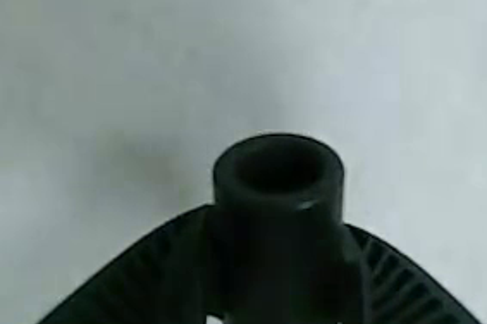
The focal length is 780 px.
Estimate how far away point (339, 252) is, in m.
0.122
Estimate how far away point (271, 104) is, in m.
0.149
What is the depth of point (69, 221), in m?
0.150
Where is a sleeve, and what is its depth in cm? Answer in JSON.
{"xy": [277, 262], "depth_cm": 11.7}
